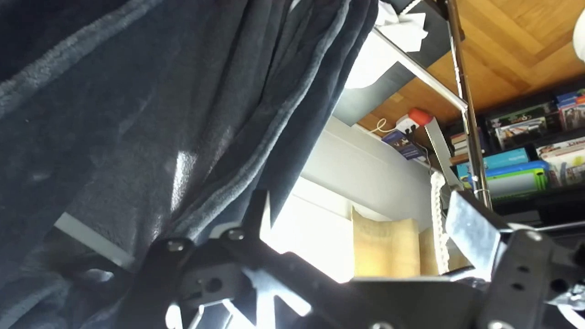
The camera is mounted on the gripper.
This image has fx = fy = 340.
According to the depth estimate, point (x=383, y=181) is 1.84m from the camera.
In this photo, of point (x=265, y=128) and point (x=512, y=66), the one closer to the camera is point (x=265, y=128).
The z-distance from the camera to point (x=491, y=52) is 1.56m.
